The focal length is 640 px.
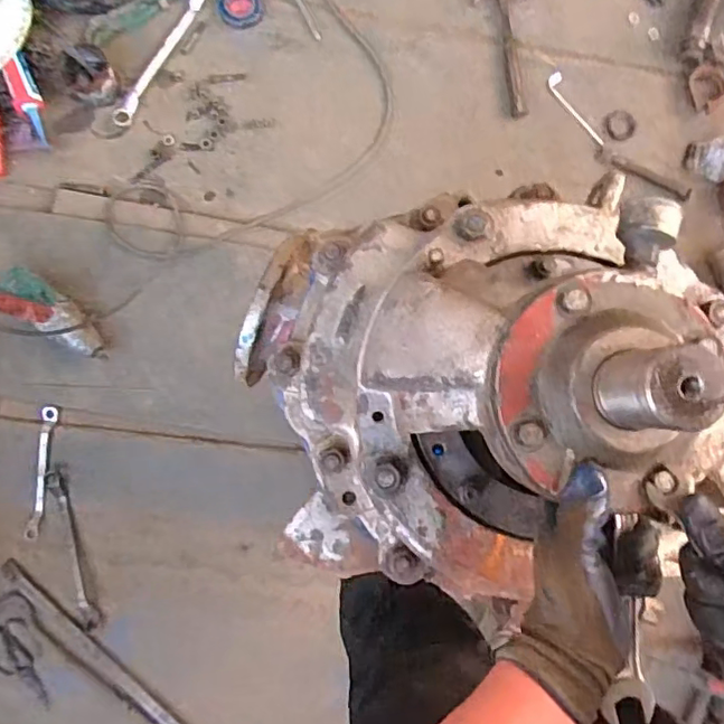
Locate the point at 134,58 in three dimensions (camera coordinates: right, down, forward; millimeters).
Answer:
(-499, -672, 1428)

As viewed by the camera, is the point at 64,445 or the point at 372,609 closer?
the point at 372,609

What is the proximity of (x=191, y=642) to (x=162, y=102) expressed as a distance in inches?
44.63

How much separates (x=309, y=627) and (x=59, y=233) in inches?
38.39

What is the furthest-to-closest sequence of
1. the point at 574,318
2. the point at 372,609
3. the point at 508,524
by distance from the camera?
1. the point at 372,609
2. the point at 508,524
3. the point at 574,318

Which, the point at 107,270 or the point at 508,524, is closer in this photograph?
the point at 508,524

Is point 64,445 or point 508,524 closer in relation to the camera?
point 508,524

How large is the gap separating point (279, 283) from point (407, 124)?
31.03 inches

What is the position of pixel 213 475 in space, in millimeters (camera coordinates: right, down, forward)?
(-302, 231, 1344)

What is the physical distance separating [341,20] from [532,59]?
17.02 inches

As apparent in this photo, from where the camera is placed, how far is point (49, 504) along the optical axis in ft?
4.324

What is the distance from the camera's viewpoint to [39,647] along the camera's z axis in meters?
1.292

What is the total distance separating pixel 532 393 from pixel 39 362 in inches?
48.33

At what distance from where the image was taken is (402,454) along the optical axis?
54.1 centimetres

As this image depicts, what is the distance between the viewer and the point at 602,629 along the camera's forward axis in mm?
387

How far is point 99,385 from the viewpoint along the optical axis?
4.395 ft

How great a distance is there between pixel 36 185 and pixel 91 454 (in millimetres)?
597

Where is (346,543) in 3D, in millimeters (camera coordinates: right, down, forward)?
(-14, 182, 649)

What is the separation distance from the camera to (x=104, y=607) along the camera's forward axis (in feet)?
4.199

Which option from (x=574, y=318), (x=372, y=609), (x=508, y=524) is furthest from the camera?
(x=372, y=609)

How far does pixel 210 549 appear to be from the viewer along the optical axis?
1331 millimetres

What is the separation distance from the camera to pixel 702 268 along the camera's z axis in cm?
131.6

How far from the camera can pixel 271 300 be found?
75.0 centimetres
